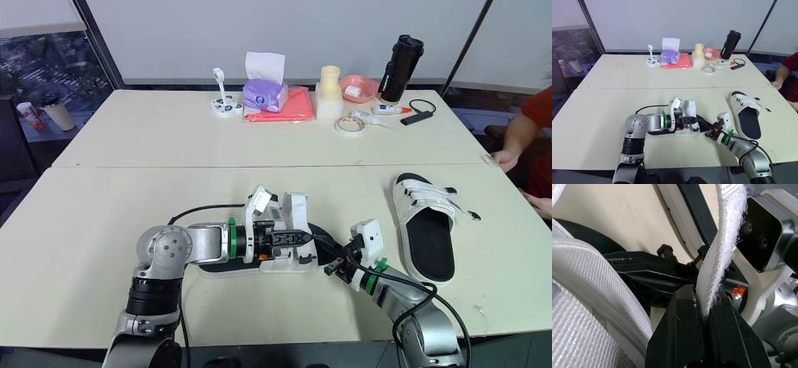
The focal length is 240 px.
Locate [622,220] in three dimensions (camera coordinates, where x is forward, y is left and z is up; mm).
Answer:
(220, 49, 52)

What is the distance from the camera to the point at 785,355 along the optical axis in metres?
0.23

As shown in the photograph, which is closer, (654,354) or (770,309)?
(654,354)

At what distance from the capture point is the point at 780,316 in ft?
0.70

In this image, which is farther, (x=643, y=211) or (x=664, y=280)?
(x=643, y=211)

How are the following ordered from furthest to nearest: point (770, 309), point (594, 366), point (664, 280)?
point (770, 309) → point (664, 280) → point (594, 366)

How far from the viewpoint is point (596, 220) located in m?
0.19

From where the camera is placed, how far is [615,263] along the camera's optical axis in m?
0.13

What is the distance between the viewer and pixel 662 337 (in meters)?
0.07

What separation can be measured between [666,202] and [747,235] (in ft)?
0.57

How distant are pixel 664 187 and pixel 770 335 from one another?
21.6 centimetres

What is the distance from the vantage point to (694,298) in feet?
0.24

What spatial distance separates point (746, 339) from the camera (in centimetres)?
6.4

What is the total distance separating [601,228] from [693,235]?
0.478 ft

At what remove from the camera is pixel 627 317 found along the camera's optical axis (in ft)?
0.31

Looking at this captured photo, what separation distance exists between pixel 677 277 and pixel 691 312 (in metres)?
0.08

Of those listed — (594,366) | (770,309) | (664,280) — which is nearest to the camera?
(594,366)

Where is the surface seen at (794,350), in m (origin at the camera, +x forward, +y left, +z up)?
(0.228, -0.116, -0.073)

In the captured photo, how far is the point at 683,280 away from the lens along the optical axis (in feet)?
0.48

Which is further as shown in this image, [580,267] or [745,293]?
[745,293]

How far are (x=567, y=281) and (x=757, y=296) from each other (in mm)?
132

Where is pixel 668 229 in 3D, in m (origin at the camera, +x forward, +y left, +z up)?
(0.295, 0.009, 0.058)
